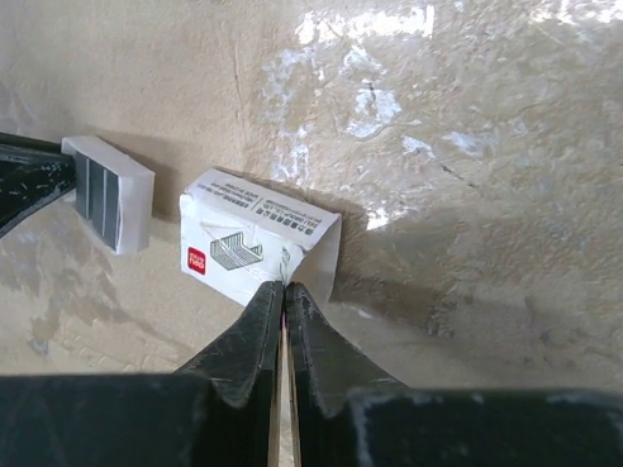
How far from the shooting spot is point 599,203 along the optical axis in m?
0.11

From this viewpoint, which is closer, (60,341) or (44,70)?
(44,70)

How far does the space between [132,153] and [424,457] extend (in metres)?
0.19

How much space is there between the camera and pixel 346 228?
15.1 centimetres

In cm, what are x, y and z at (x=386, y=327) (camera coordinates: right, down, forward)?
(2.3, 2.8, 15.2)

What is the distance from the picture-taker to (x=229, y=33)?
15.5cm

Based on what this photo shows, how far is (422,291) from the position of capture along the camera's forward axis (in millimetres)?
143

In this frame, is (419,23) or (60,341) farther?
(60,341)

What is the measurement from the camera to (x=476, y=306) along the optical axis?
0.14 meters

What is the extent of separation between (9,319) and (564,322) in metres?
0.30

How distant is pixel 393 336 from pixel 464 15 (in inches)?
3.52

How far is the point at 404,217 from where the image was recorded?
0.14 metres

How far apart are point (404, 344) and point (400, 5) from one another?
0.09 meters

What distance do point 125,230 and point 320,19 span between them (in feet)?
0.33

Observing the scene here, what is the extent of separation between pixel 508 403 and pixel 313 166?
12.3 centimetres

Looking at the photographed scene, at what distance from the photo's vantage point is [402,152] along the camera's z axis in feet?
0.44

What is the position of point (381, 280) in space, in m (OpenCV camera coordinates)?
(0.021, 0.014, 0.149)

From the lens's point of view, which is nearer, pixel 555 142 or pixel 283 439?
pixel 283 439

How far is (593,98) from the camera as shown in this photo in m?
0.11

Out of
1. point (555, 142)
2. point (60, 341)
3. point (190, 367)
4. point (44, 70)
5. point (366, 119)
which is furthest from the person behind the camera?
point (60, 341)

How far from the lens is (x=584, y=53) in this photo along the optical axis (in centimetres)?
10.8

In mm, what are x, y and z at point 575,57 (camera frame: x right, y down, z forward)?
(57, -38, 109)

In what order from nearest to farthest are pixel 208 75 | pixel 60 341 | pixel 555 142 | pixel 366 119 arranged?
1. pixel 555 142
2. pixel 366 119
3. pixel 208 75
4. pixel 60 341
